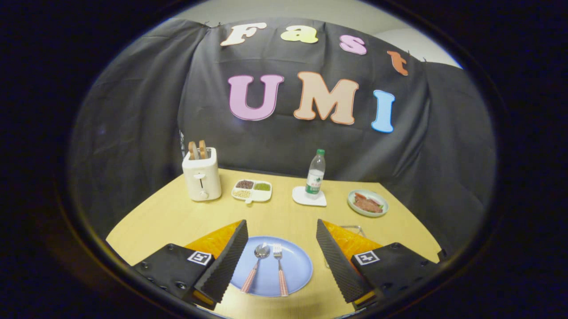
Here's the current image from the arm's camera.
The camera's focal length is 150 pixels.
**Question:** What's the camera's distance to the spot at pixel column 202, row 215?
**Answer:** Looks like 38.1 centimetres.

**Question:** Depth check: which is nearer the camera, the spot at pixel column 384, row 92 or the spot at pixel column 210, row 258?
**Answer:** The spot at pixel column 210, row 258, by the look of it.

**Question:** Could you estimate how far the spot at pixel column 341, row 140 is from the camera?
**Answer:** It's roughly 75.7 centimetres from the lens.

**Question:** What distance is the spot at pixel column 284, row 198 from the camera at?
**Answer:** 55.3 centimetres, roughly.

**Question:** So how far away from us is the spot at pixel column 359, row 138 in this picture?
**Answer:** 74.9 centimetres, roughly.

